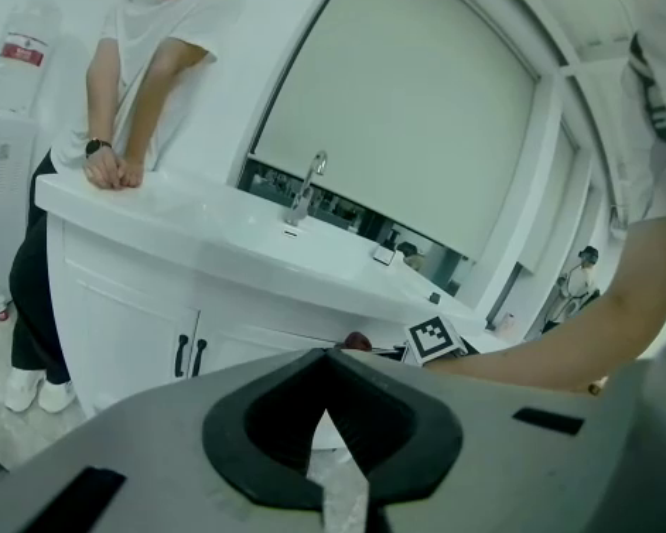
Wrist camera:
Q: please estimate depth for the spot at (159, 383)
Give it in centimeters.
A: 37.2
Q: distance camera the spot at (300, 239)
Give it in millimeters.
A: 632
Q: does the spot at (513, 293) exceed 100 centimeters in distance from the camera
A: Yep
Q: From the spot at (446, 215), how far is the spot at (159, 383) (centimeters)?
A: 139.4
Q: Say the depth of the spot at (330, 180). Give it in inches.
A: 35.4
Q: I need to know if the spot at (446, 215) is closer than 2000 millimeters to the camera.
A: Yep
